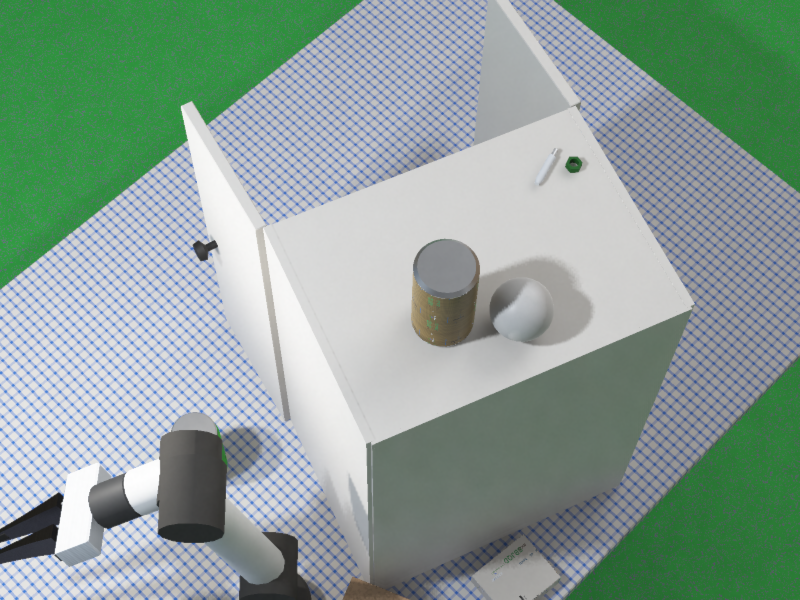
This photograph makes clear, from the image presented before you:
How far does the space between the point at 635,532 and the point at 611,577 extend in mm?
99

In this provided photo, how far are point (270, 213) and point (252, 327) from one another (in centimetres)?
33.3

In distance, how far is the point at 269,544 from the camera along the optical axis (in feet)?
5.96

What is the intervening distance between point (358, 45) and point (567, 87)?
30.13 inches

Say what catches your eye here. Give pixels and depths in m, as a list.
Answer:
- box (516,574): 2.041 m
- can (444,292): 1.492 m

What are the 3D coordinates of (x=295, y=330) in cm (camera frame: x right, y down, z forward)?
(-11.8, 3.4, 173.5)

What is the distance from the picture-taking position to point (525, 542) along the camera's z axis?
81.11 inches

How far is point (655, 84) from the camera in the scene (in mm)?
2420

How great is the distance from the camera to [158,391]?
7.156 feet

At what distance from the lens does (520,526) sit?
2084 millimetres

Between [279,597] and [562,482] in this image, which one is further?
[562,482]

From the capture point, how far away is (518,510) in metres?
2.01

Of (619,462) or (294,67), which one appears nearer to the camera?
(619,462)

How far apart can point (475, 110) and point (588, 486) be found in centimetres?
65.4

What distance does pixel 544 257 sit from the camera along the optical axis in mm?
1648

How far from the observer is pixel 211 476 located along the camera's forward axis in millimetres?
1628

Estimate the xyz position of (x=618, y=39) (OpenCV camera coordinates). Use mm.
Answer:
(475, -566, 3338)

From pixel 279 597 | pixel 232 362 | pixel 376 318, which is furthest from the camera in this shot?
pixel 232 362
